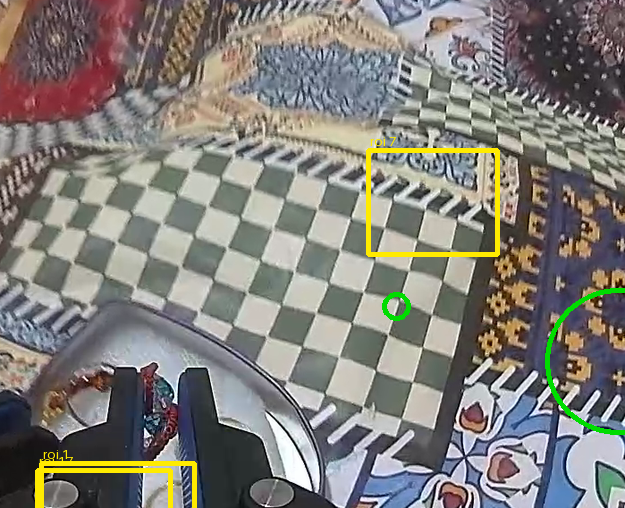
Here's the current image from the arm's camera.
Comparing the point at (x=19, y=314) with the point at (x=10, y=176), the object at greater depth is the point at (x=10, y=176).
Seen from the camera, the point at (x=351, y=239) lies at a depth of 23.1 cm.
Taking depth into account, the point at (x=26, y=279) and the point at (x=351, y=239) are 14.1 cm apart.
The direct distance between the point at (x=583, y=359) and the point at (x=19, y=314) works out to 24.1 cm.
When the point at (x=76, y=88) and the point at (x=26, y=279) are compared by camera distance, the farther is the point at (x=76, y=88).
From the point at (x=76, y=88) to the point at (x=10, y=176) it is 25.1 cm.
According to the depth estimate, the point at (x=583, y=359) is 21.0 cm from the camera.
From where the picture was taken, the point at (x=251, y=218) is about 23.5 cm away.
